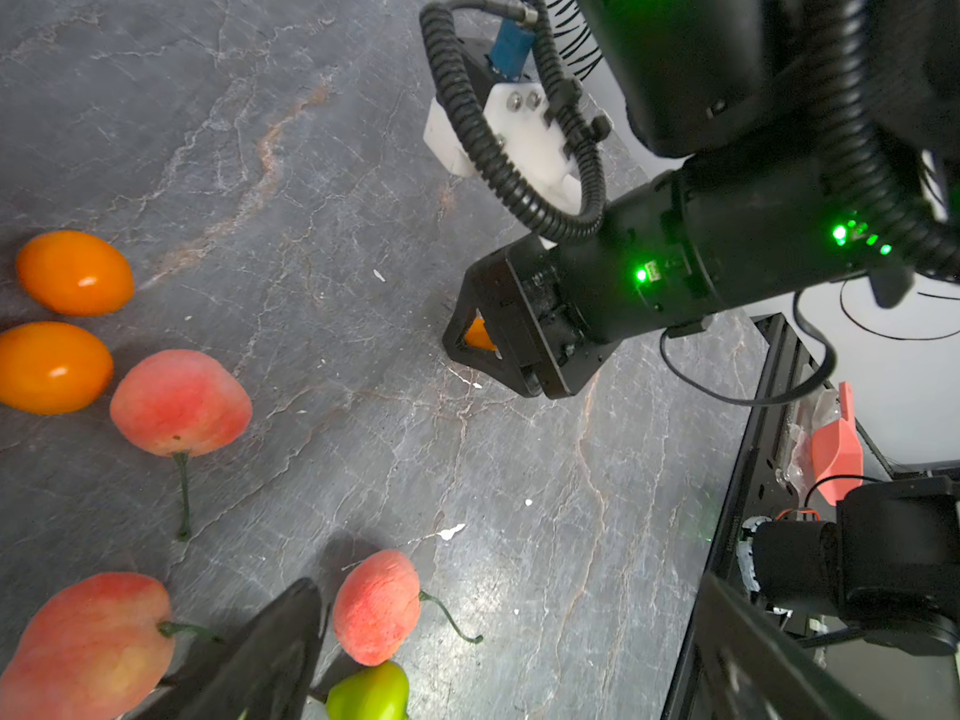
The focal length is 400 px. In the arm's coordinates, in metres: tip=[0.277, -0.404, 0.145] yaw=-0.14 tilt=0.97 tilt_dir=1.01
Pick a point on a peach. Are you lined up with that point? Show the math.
Peach: pixel (378, 605)
Going straight down, the gripper lands at: (389, 573)
Offset right in the picture ≈ -0.004 m
Offset up in the picture ≈ -0.011 m
Picture right, in the arm's axes = (cos(yaw), sin(yaw)) = (cos(-0.14), sin(-0.14)) = (0.990, -0.140)
Picture up, in the arm's axes = (-sin(yaw), cos(yaw)) = (0.140, 0.990)
Move = offset right × picture right + offset up × picture up = -0.004 × (0.990, -0.140) + (-0.011) × (0.140, 0.990) = (-0.005, -0.010) m
New position = tip + move = (0.277, -0.404) + (-0.005, -0.010) = (0.272, -0.414) m
Distance to move = √((-0.005)² + (-0.010)²) = 0.011 m
Lined up (within 0.02 m)? 0.011 < 0.02, so yes
